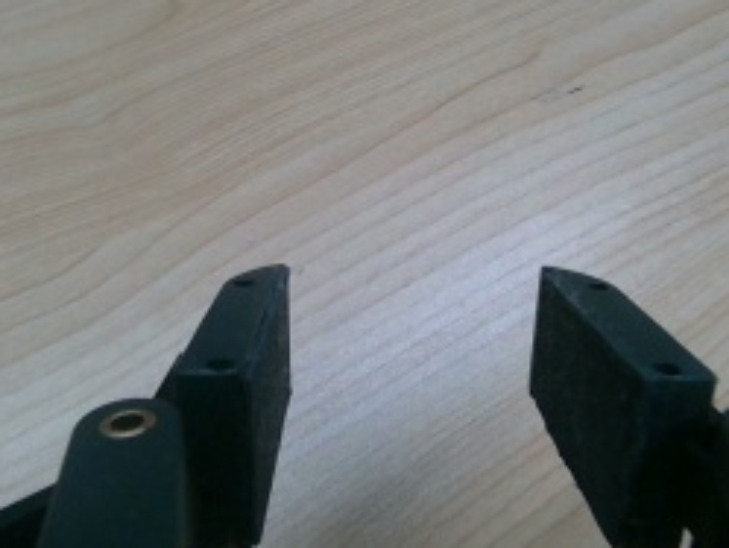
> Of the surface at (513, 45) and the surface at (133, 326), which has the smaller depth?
The surface at (133, 326).
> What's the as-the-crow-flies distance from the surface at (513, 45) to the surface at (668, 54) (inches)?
~2.1 in.
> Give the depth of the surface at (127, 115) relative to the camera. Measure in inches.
~7.7 in.
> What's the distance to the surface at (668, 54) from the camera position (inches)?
~8.7 in.
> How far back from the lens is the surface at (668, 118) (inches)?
~8.0 in.
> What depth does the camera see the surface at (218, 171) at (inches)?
~7.2 in.
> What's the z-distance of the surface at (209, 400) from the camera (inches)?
~2.9 in.
